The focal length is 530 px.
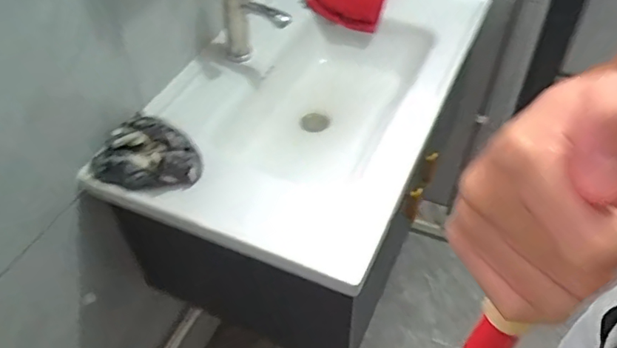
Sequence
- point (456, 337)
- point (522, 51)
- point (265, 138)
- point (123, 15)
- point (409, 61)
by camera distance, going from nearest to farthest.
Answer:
point (123, 15), point (265, 138), point (409, 61), point (522, 51), point (456, 337)

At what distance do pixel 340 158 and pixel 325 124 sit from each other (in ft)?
0.293

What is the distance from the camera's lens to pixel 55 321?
1002 millimetres

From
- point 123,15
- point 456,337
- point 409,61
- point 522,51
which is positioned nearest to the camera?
point 123,15

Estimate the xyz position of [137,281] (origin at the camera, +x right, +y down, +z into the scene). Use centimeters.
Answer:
(-34.5, 21.8, 108.1)

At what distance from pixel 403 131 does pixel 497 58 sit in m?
0.361

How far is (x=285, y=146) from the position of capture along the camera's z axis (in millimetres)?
1046

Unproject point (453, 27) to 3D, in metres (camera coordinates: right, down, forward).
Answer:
(0.320, -0.325, 1.183)

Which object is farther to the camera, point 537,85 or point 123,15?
point 537,85

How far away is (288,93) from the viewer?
42.89 inches

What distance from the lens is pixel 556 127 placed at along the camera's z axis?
0.201 m

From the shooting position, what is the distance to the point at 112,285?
41.29 inches

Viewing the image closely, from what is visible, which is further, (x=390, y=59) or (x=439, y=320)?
(x=439, y=320)

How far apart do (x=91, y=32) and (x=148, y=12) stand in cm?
10.6

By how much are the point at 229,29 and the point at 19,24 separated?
364mm

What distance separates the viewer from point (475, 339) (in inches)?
11.41

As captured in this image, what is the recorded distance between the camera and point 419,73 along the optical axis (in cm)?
111.5

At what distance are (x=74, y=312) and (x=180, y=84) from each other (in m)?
0.480

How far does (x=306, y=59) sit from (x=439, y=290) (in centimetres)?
82.2

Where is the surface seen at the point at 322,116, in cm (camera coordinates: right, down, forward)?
(2.8, -11.9, 111.2)

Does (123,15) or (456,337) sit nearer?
(123,15)

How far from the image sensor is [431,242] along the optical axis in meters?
1.777

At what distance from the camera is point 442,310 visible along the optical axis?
4.998ft
